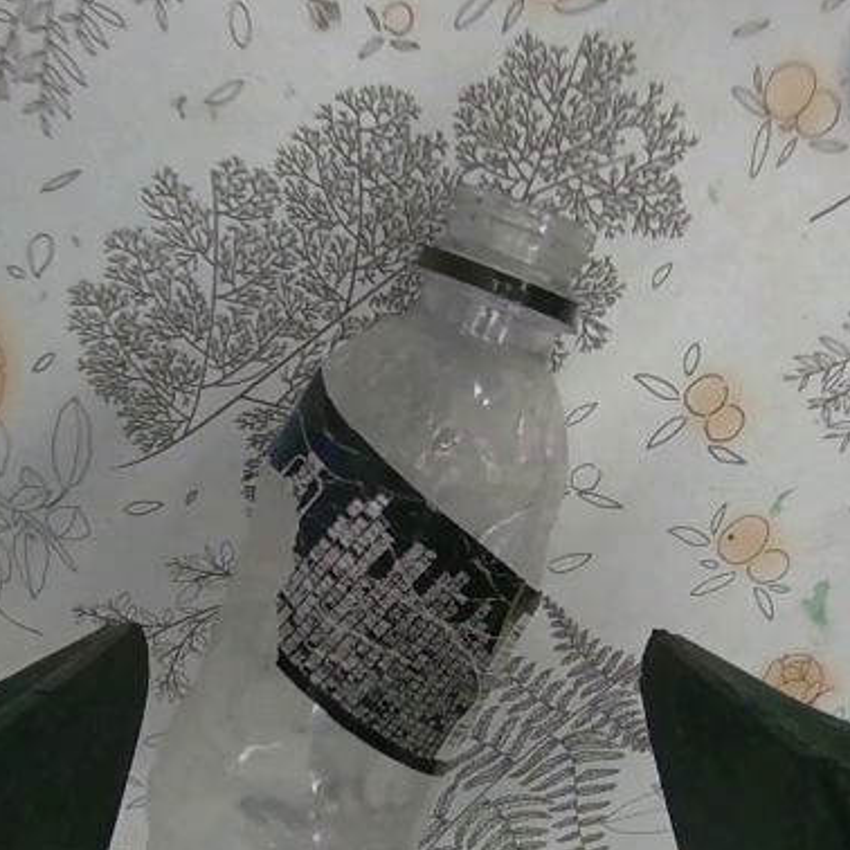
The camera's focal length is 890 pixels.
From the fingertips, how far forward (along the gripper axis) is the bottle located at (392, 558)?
9mm
